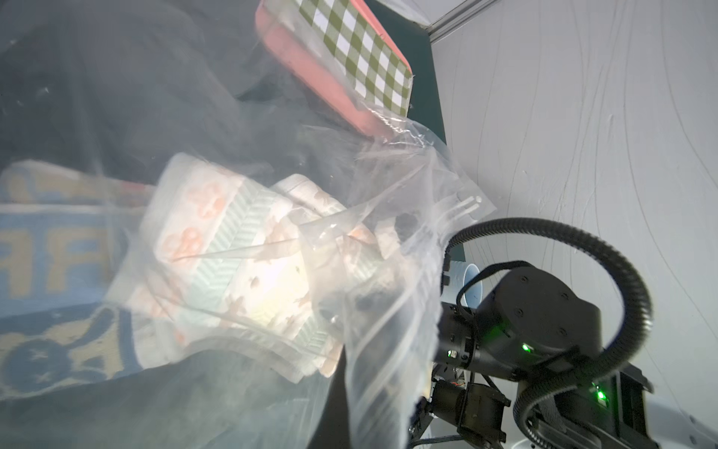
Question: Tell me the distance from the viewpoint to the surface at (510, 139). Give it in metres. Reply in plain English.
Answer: I'd say 0.603 meters.

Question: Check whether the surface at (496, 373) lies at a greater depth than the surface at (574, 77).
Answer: no

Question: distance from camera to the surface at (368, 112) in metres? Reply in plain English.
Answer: About 0.418 meters from the camera.

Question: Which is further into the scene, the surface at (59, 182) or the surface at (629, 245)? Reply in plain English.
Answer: I think the surface at (629, 245).

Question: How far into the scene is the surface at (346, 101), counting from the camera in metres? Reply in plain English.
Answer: About 0.393 meters from the camera.

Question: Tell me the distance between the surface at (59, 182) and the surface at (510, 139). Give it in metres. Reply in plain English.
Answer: Just about 0.734 meters.

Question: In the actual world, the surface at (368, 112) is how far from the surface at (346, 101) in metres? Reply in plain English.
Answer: My estimate is 0.043 meters.

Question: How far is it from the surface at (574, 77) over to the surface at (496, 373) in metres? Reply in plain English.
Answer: 0.594 meters or so.

